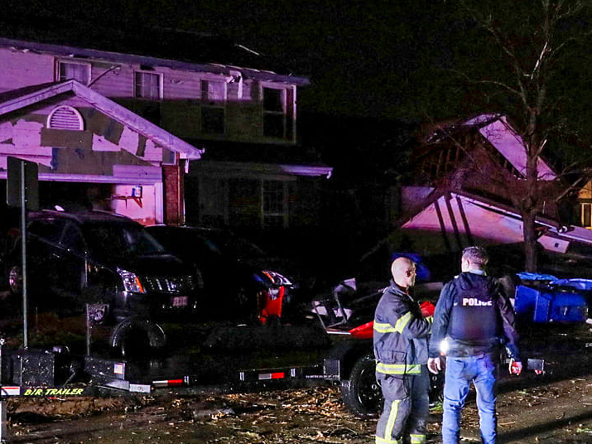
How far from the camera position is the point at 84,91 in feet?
70.8

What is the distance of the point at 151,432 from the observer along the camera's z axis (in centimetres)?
976

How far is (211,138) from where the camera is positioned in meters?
28.1

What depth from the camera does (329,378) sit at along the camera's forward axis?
395 inches

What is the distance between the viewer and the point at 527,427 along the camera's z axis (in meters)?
9.77

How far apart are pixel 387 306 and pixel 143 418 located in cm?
348

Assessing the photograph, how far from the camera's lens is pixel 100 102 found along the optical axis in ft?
71.8

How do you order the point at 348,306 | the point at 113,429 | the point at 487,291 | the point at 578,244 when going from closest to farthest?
the point at 487,291 → the point at 113,429 → the point at 348,306 → the point at 578,244

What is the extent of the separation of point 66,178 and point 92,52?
16.8 ft

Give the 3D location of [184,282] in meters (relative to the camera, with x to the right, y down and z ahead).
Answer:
(-1.68, 0.91, 15.75)

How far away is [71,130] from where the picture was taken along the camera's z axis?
21.8 meters

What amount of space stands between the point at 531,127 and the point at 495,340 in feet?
58.9

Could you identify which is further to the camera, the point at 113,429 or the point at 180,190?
the point at 180,190

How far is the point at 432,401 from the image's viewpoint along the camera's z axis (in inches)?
429

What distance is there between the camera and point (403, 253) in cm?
2834

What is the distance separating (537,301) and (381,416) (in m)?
9.47

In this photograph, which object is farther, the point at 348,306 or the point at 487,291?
the point at 348,306

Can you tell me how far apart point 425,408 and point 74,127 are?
48.9 feet

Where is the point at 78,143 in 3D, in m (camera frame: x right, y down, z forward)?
(-4.48, -1.61, 21.84)

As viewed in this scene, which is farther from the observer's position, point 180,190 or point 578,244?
point 578,244

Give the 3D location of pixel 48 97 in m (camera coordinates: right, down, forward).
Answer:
(-4.93, -2.48, 21.21)

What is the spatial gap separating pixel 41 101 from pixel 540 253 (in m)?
16.2

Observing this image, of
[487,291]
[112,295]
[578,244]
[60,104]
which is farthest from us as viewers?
[578,244]
